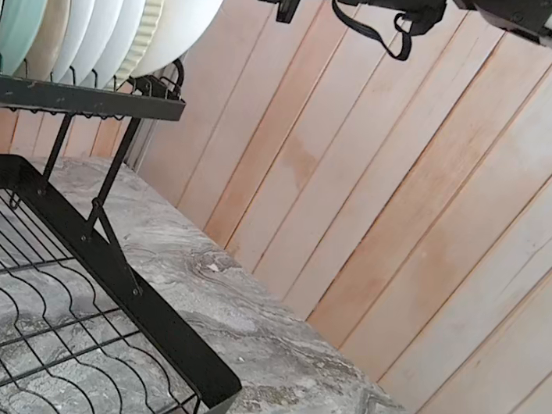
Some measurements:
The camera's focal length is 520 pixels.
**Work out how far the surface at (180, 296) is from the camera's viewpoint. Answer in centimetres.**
approx. 69.7 cm

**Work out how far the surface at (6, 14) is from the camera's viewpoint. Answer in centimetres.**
approx. 30.3 cm

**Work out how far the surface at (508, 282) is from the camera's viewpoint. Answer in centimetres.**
approx. 80.4 cm

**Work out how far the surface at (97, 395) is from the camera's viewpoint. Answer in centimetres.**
approx. 47.2 cm

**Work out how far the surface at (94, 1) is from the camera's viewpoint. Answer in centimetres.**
approx. 36.0 cm

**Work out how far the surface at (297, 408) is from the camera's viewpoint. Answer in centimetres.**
approx. 63.9 cm

